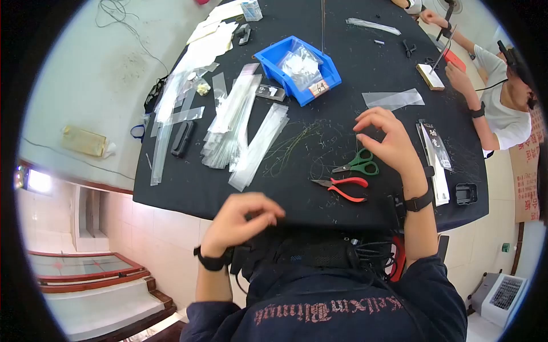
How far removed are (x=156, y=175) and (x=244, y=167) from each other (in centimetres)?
29.0

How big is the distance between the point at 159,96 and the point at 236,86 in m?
0.34

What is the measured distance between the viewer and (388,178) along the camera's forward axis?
1.061ft

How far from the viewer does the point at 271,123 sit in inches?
15.29

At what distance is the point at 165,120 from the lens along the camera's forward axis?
443 millimetres

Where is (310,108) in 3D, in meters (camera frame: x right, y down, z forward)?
(0.061, -0.173, 0.382)

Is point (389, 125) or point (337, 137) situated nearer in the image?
point (389, 125)

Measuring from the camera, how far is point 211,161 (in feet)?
1.22

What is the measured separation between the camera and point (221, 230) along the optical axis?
0.26m

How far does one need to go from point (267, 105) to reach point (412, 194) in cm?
37.2

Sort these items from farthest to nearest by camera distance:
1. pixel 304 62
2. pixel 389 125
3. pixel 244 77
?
pixel 244 77, pixel 304 62, pixel 389 125

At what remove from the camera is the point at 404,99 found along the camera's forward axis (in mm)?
346

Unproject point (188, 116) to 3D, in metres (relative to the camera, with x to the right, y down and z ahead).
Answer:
(-0.278, -0.192, 0.432)

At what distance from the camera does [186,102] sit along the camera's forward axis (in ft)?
1.46

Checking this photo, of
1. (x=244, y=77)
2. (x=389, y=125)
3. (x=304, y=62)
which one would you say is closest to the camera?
(x=389, y=125)

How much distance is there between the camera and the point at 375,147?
26.6 cm

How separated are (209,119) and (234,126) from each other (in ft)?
0.34

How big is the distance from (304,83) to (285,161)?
0.19 metres

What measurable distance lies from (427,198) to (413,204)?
0.04m

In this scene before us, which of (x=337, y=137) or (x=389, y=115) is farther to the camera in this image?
(x=337, y=137)

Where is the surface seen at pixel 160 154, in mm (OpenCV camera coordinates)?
(-372, -84, 425)

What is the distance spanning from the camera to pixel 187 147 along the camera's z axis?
0.41m
